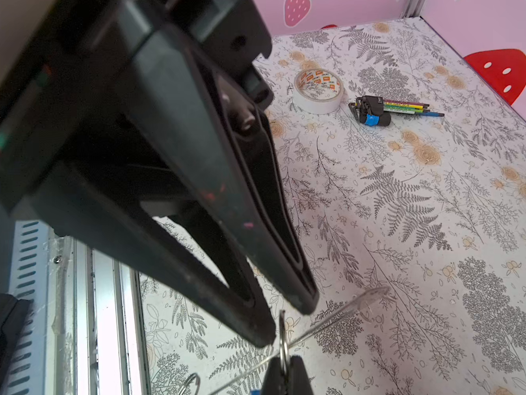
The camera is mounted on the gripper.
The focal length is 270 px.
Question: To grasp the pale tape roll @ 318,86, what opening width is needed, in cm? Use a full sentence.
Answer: To grasp the pale tape roll @ 318,86, the gripper must open about 9.1 centimetres.

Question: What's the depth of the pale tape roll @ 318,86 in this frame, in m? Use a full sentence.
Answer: The distance from the camera to the pale tape roll @ 318,86 is 0.486 metres.

